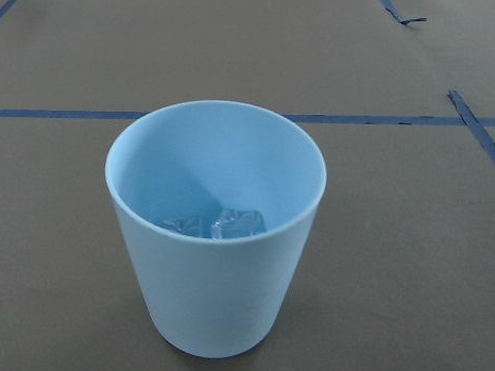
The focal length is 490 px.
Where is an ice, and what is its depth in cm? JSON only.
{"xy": [234, 223], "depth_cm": 21.7}
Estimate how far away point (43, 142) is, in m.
0.332
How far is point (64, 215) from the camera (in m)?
0.276
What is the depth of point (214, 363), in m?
0.204
